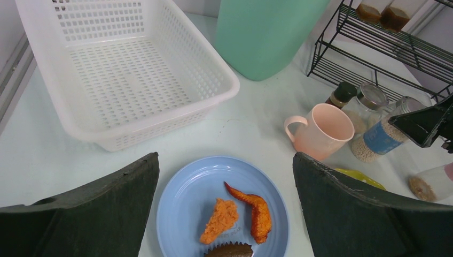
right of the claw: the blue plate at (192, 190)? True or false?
False

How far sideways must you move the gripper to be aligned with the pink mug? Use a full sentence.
Lining my fingers up with the pink mug takes a sideways move of 17.5 cm to the right.

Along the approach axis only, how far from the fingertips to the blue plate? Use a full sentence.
Measured along the approach axis, the fingertips are short of the blue plate by 7.9 cm.

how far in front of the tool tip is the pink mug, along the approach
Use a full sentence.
The approach depth from the fingertips to the pink mug is about 16.5 cm.

